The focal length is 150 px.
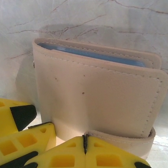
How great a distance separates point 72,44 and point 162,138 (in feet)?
0.274

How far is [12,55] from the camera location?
0.119 m

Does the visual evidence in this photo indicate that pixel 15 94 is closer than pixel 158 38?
No

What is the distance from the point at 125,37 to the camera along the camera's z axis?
3.18 inches

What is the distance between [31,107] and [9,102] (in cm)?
1.8

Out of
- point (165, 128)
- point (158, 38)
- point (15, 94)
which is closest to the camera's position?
point (158, 38)

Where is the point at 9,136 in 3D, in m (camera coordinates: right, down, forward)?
(-0.044, 0.031, 0.090)

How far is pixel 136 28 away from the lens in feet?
0.251

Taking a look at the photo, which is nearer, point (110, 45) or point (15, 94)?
point (110, 45)

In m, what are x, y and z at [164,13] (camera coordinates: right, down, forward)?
(0.036, -0.032, 0.069)

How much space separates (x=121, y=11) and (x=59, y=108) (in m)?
0.070

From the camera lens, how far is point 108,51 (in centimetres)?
8.6

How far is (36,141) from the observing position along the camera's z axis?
9.3 centimetres

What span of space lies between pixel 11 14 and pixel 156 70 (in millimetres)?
96

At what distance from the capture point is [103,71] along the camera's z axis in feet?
0.258

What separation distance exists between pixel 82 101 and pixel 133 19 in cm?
5.1

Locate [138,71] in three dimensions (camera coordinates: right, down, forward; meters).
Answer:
(0.025, -0.006, 0.071)

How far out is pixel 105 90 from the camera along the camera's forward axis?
8.3cm

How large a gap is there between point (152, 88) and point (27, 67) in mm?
91

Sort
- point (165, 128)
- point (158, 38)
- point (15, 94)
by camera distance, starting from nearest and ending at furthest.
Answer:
point (158, 38) < point (165, 128) < point (15, 94)

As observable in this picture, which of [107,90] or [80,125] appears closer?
[107,90]

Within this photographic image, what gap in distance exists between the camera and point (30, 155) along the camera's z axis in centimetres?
8.0

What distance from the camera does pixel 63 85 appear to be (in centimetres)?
9.4
